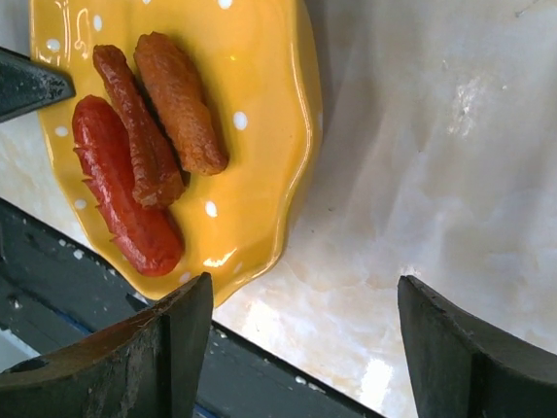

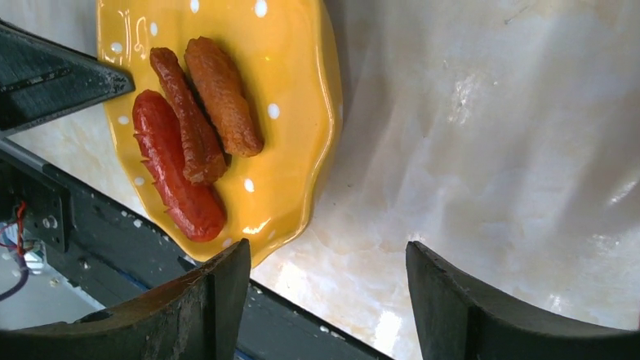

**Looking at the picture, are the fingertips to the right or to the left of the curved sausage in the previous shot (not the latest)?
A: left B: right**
B

